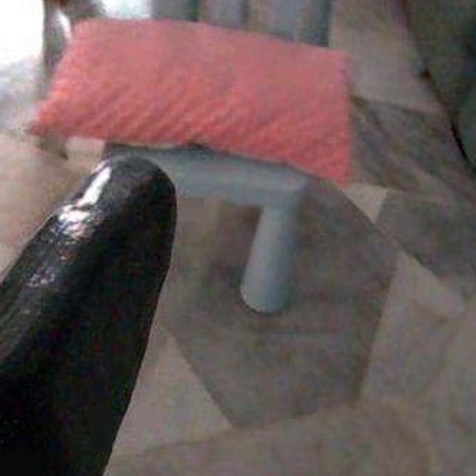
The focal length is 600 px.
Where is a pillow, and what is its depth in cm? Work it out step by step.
Pixel: (248, 94)
Edge pixels: (57, 69), (348, 114)
Size in pixels = √((348 − 57)² + (114 − 69)²) = 294 px
Real size ≈ 38.4 cm
Distance = focal length × real size ÷ size in pixels = 600 × 38.4 ÷ 294 = 78.4 cm
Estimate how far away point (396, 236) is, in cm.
112.8
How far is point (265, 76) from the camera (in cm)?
80.1
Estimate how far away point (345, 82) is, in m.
0.86
